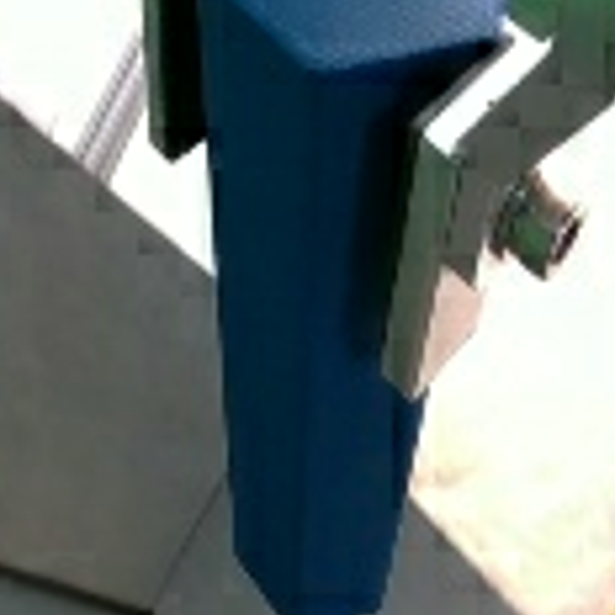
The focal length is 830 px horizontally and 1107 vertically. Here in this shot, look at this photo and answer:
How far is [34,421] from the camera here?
47.4cm

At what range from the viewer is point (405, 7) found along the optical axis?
0.120m

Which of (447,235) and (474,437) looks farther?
(474,437)

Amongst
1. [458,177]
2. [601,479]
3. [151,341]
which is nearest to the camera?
[458,177]

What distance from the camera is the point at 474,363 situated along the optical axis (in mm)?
702

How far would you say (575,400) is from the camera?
65.4 cm

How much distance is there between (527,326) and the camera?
2.264ft

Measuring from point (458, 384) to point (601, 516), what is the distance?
0.140 m

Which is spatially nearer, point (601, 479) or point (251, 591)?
point (251, 591)

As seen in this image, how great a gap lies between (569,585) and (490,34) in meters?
0.560

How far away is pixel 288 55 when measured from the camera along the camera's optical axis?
0.114 metres

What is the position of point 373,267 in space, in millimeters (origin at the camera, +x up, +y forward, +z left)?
(5, 138, -11)

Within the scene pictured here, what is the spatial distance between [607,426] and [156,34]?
1.854ft

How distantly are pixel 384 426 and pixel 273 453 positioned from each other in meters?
0.024

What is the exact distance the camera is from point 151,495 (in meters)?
0.547

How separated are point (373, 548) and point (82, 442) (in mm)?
344

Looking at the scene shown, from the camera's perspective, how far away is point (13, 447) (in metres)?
0.458

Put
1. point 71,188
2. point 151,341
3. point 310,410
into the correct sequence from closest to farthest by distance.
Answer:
point 310,410 < point 71,188 < point 151,341

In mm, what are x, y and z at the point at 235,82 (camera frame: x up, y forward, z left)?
(25, 127, 11)

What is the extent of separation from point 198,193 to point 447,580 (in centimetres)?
51.9

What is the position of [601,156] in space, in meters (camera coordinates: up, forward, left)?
(0.092, 0.710, -0.241)

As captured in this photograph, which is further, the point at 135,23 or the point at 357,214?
the point at 135,23

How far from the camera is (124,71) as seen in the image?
1068mm
